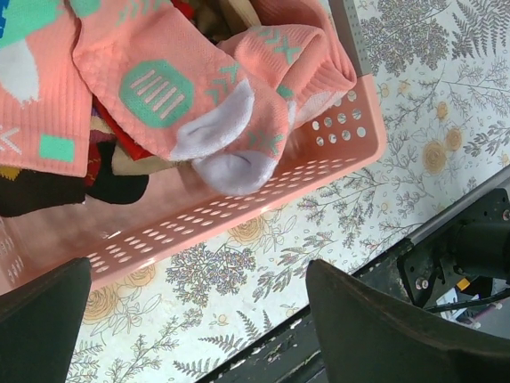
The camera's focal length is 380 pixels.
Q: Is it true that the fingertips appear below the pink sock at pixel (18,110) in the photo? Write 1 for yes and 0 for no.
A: 1
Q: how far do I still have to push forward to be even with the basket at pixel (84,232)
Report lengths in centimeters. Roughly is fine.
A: about 10 cm
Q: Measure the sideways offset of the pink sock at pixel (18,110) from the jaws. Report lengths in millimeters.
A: 109 mm to the left
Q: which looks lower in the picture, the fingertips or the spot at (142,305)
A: the spot at (142,305)
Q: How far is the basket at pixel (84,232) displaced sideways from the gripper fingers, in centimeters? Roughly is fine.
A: 9 cm to the left
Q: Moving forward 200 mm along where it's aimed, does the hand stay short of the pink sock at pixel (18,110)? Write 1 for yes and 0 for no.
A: 0
